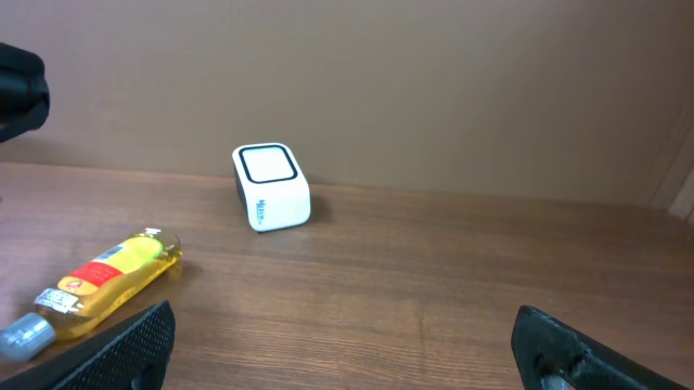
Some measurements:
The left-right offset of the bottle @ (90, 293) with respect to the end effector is 22.5 cm to the left.
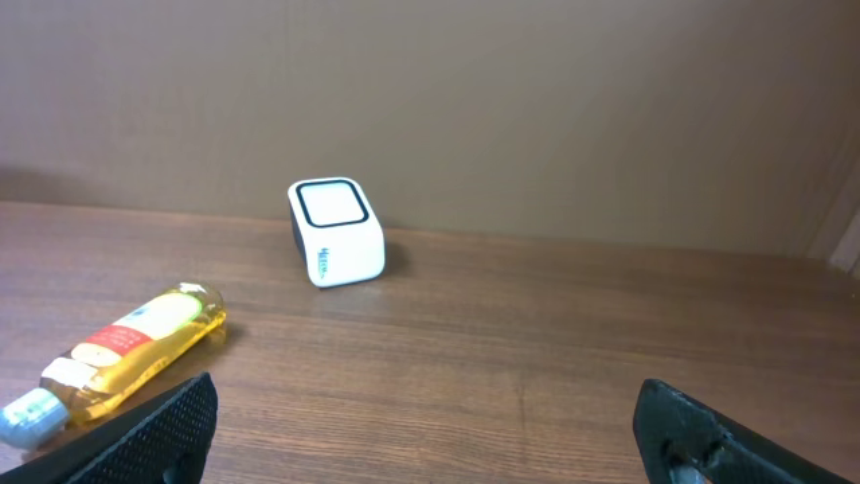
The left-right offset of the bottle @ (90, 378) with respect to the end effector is 23.1 cm to the left.
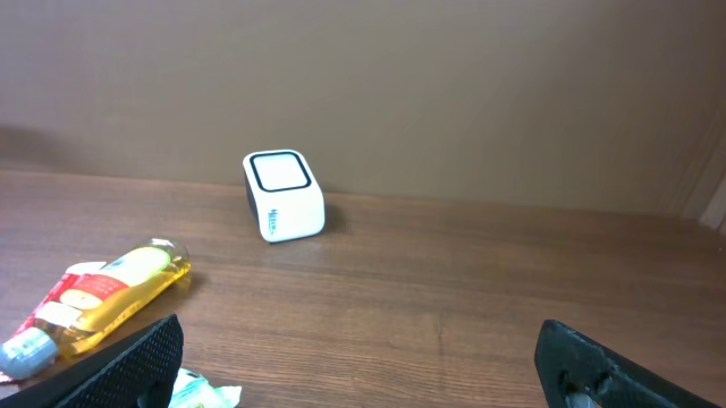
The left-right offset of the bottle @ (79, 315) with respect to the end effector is 23.0 cm to the left.
